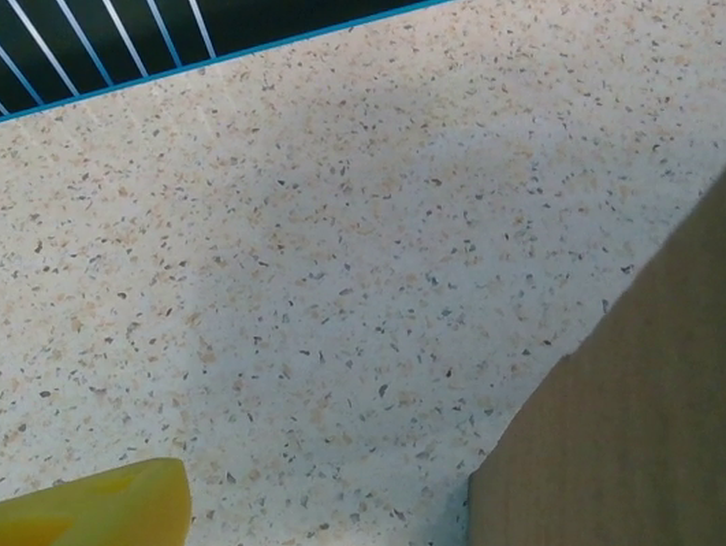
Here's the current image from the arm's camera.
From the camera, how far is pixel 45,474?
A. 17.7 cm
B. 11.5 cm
A
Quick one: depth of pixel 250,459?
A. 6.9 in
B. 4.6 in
A
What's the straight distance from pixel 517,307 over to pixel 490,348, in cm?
1.9 cm.
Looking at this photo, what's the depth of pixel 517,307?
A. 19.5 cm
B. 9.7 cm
A
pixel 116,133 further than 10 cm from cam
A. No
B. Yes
B
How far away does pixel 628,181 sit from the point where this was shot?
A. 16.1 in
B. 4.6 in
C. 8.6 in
C
